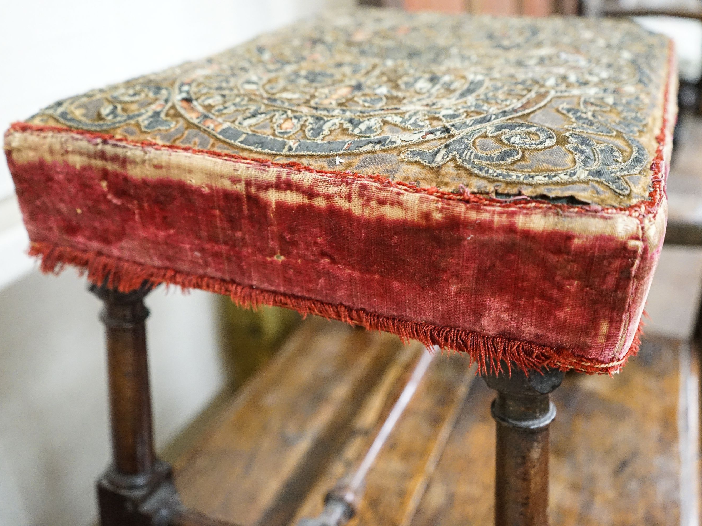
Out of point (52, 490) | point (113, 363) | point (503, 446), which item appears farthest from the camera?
point (52, 490)

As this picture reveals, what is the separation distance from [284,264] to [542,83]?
0.30m

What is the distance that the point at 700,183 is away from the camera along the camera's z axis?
1.92 metres

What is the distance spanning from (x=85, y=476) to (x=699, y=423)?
97cm

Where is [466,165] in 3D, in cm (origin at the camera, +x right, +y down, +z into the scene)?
(8, -6, 42)

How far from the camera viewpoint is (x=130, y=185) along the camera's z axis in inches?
19.9

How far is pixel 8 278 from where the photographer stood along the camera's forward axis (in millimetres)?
760

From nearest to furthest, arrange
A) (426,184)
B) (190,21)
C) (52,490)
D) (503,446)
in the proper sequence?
(426,184)
(503,446)
(52,490)
(190,21)

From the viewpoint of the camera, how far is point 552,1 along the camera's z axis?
6.02 ft

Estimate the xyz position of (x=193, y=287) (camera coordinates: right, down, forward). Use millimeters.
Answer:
(-131, 20, 538)

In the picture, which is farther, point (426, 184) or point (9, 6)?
point (9, 6)

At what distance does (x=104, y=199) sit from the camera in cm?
52

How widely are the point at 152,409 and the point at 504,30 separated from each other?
654 millimetres

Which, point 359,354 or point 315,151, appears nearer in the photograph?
point 315,151

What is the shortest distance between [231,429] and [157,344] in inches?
7.5

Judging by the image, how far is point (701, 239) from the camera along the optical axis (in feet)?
2.90

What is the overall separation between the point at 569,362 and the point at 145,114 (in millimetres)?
388

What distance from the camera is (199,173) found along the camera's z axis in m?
0.48

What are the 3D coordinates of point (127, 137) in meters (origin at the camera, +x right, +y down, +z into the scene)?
(-0.18, -0.10, 0.51)

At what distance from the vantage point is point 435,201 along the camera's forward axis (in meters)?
0.40

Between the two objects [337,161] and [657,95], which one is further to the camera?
[657,95]

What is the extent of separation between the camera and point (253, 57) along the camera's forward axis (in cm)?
73

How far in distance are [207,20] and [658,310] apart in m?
1.18
